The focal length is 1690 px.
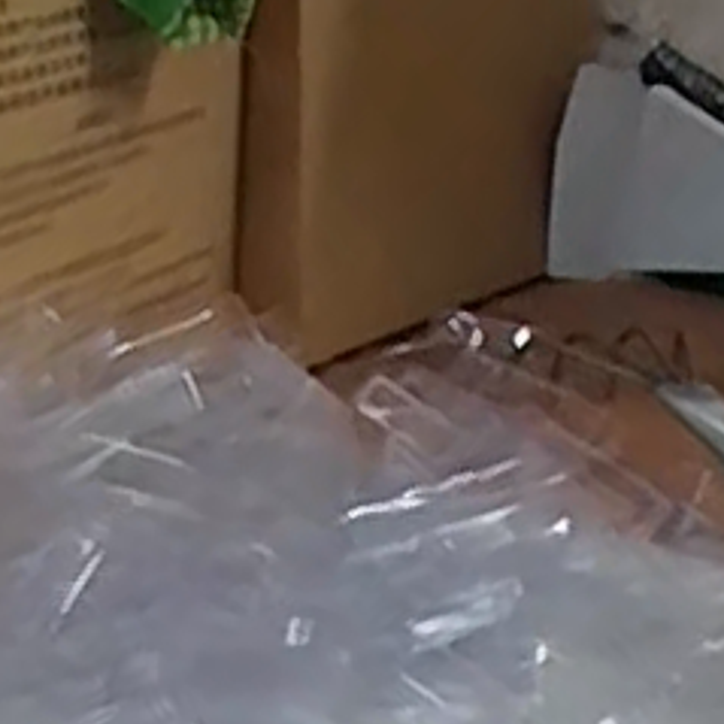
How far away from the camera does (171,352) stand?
862 millimetres

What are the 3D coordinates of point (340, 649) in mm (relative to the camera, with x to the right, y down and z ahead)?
(-9, 118, 694)

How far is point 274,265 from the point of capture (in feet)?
3.408

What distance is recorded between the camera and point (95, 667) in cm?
67.9

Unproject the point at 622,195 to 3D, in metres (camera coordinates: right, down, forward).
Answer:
(0.184, -0.118, 1.197)

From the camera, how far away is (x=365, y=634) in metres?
0.700

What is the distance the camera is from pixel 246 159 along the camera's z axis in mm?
971

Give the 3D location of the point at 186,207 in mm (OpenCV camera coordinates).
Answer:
(-101, -89, 970)

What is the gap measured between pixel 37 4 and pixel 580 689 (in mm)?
414

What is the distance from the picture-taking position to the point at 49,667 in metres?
0.675

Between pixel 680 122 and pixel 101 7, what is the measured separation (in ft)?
1.519

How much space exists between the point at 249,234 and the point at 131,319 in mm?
93

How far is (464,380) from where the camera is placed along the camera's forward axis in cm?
95.2

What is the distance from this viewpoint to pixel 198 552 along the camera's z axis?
2.373ft

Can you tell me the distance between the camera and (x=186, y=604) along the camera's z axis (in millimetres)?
710
